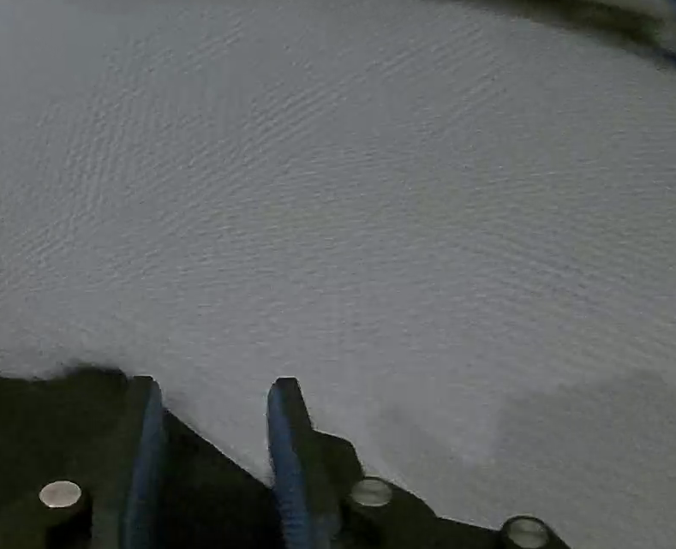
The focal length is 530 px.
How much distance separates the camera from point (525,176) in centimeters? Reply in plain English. Looking through the camera, point (525,176) is about 22.9 centimetres away.
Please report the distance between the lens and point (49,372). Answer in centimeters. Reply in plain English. The depth of point (49,372) is 18.7 centimetres.
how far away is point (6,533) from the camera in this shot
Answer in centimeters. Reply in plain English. The distance from the camera to point (6,533) is 5.9 centimetres.
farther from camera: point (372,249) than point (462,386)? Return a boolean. True
